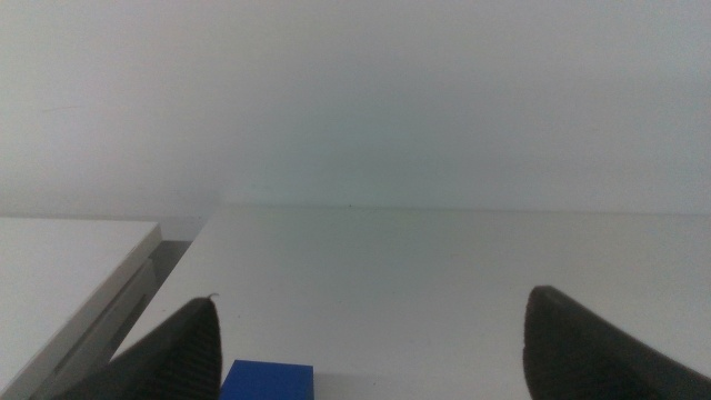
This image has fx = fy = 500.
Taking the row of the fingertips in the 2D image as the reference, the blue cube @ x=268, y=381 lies below it.
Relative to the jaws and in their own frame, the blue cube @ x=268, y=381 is 6 centimetres left, 14 centimetres down and 14 centimetres forward.
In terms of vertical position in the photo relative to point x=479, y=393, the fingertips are further up.
